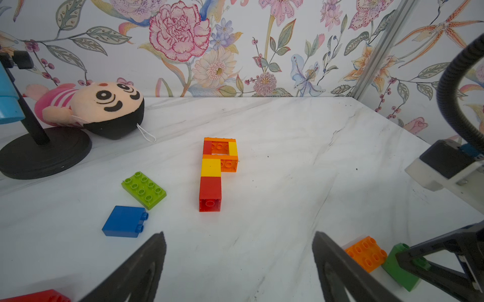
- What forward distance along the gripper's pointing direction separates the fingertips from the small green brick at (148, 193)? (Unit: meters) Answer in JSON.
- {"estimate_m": 0.137}
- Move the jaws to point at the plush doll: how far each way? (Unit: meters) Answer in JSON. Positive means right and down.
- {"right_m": -0.228, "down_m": -0.014}
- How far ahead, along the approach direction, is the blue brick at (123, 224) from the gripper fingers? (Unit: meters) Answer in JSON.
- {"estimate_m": 0.086}
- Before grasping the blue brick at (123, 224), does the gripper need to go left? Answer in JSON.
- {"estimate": true}
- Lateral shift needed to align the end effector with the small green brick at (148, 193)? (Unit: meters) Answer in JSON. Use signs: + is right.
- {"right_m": -0.137}
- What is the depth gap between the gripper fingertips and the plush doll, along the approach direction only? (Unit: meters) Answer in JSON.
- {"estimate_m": 0.222}
